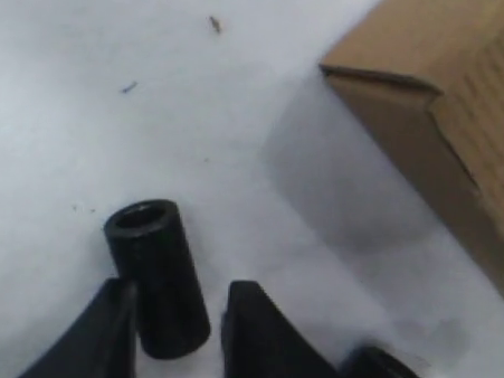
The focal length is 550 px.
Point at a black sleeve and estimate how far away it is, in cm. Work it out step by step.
Position in the image: (157, 280)
Edge pixels: (136, 204), (183, 355)
Apparent size = sqrt((183 - 136)**2 + (355 - 204)**2) = 158 px
Actual size ~ 3.5 cm
Distance from the camera = focal length * actual size / apparent size = 550 * 3.5 / 158 = 12.2 cm
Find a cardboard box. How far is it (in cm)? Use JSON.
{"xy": [455, 93], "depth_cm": 9.9}
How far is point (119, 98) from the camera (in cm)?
12.4
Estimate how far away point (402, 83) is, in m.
0.11
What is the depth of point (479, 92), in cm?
10.0
